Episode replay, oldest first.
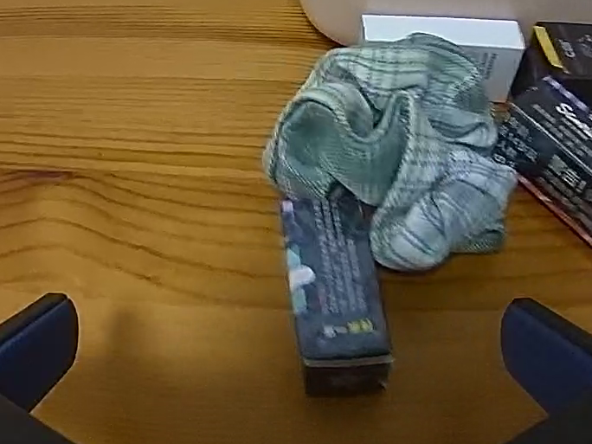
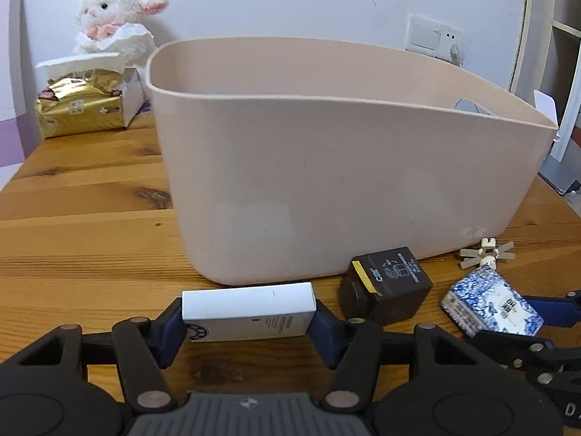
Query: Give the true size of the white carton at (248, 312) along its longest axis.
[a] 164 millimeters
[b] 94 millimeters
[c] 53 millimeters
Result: [c]
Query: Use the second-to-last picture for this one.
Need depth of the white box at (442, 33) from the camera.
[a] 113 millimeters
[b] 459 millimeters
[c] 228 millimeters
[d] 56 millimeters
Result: [c]
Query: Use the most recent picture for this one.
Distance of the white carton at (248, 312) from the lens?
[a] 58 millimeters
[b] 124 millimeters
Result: [b]
